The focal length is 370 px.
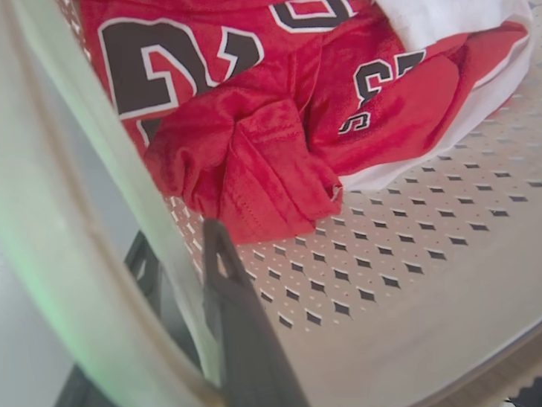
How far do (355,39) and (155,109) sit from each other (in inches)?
4.84

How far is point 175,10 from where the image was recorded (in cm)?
18.4

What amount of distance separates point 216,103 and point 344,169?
91 mm

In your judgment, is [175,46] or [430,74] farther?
[430,74]

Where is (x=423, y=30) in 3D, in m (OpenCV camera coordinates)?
(0.083, -0.096, 0.223)

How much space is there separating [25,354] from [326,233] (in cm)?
39.1

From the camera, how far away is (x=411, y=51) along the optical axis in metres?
0.228

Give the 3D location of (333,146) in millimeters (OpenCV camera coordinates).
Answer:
(37, -35, 235)

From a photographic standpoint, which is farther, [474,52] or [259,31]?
[474,52]

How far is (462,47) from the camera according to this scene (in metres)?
0.247

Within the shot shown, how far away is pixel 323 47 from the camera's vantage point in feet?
0.717

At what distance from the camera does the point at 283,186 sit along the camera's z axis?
22.4 centimetres

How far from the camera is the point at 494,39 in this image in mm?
250

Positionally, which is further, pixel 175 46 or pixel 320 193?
pixel 320 193

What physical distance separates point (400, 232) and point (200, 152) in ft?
0.423

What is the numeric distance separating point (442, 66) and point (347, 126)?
0.066 metres

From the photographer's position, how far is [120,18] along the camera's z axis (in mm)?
179

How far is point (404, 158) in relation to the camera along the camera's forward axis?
0.832 feet

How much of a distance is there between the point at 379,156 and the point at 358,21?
8.0 centimetres

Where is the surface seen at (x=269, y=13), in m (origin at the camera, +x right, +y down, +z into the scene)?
(-0.001, -0.099, 0.194)

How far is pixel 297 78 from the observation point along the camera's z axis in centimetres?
21.9
